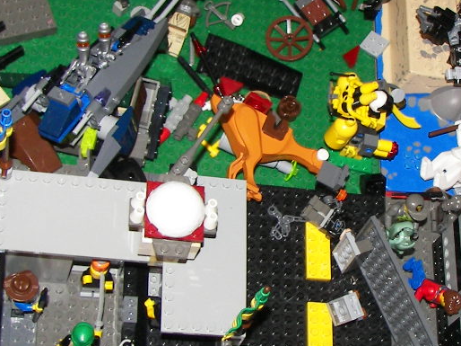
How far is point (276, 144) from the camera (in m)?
0.781
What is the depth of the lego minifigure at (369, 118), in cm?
83.6
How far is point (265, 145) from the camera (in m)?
0.781
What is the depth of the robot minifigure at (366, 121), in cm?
83.6
